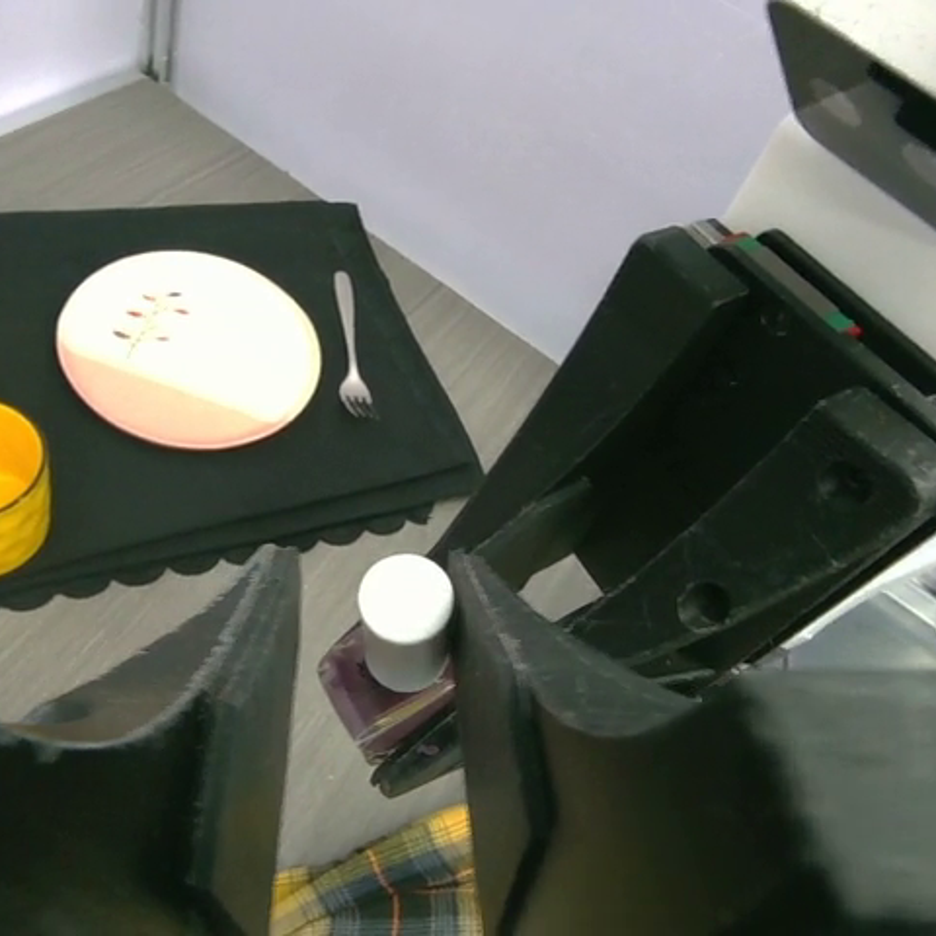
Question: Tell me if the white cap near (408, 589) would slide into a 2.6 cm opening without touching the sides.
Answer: yes

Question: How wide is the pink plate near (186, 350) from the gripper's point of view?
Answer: 20.7 cm

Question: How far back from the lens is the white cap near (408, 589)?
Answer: 12.5 cm

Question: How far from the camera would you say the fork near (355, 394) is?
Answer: 65.7 cm

